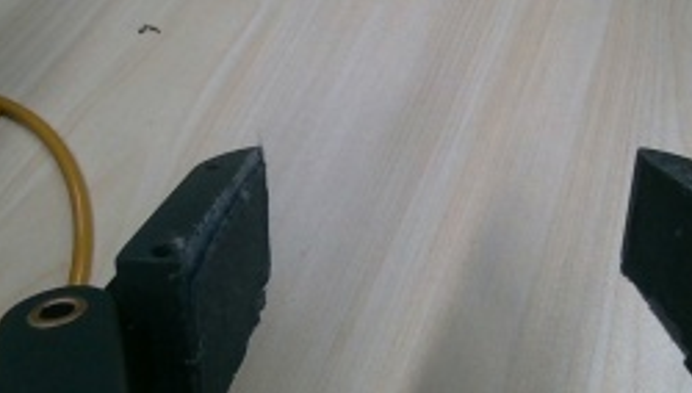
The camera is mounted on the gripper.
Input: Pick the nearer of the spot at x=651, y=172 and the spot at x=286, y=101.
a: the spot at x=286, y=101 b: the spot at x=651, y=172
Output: b
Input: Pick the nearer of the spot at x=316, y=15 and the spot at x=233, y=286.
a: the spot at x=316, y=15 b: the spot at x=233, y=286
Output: b
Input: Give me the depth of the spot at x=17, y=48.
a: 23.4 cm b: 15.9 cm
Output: a
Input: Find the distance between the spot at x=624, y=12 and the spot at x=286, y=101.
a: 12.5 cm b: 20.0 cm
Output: a
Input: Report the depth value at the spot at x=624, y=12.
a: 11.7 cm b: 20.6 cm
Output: b
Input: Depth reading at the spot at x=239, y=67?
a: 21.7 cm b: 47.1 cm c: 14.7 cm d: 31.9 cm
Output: a
